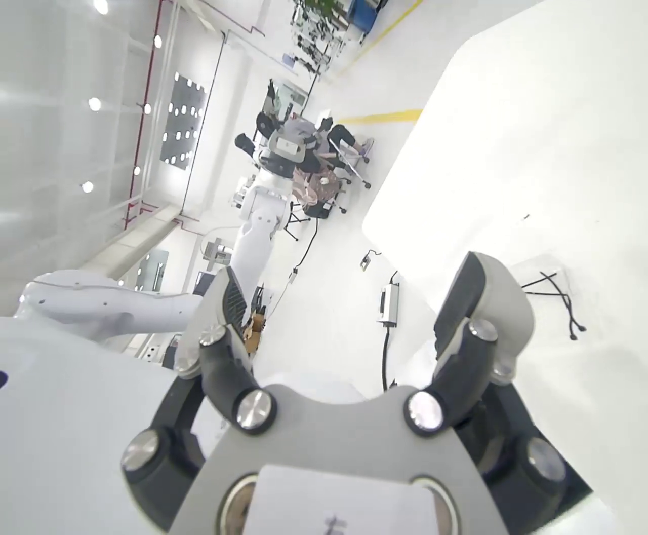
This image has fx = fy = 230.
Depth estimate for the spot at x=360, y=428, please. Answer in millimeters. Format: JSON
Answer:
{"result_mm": 55}
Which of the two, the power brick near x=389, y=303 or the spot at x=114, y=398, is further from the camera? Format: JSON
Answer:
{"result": "power brick near x=389, y=303"}
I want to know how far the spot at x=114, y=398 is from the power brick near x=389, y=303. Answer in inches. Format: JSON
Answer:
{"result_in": 51}
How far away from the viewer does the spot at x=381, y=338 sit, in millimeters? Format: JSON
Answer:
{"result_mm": 1474}
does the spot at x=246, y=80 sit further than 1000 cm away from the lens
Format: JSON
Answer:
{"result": false}
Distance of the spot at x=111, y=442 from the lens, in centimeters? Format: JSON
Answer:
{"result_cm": 22}
